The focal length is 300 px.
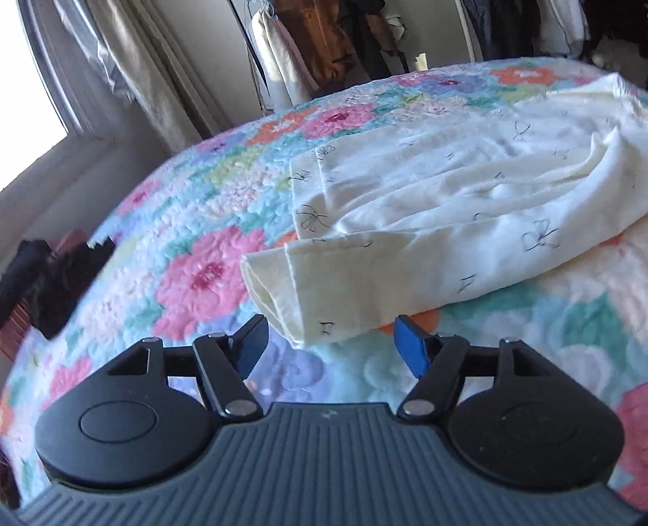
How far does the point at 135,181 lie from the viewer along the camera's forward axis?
117.3cm

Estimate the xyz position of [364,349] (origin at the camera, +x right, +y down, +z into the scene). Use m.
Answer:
(0.024, 0.065, 0.190)

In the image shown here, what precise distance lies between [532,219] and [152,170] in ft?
4.991

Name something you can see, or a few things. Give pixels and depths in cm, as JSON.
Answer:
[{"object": "thick leg cuff", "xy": [280, 283], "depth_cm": 17.7}]

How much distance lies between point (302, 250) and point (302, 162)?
261mm

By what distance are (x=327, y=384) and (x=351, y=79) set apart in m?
1.106

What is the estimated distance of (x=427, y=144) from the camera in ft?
1.130

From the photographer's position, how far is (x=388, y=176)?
32.6cm

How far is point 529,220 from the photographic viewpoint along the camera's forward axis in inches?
6.96

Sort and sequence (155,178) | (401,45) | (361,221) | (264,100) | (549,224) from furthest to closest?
1. (264,100)
2. (401,45)
3. (155,178)
4. (361,221)
5. (549,224)

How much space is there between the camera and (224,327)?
0.248 m

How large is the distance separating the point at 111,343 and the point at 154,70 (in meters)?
1.222

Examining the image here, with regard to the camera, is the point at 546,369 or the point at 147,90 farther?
the point at 147,90

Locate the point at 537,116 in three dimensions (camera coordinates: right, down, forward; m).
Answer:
(0.302, -0.193, 0.326)

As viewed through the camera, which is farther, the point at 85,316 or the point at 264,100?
the point at 264,100

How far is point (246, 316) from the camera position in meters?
0.248

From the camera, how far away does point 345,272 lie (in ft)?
0.592

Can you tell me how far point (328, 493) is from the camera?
3.7 centimetres
